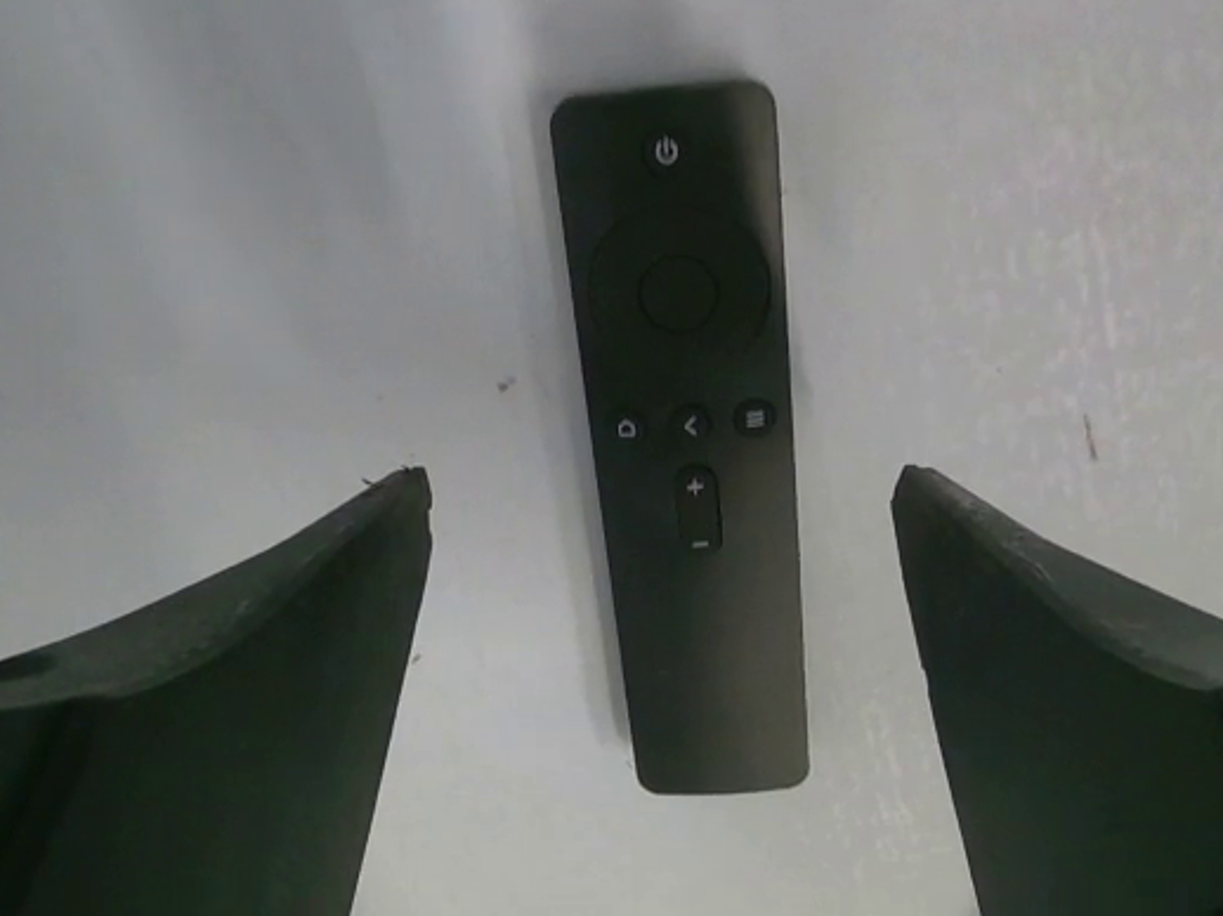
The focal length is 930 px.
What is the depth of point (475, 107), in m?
0.159
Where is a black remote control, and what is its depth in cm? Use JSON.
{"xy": [664, 171], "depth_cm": 15.1}
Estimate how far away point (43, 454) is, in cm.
18.5
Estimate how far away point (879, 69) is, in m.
0.156
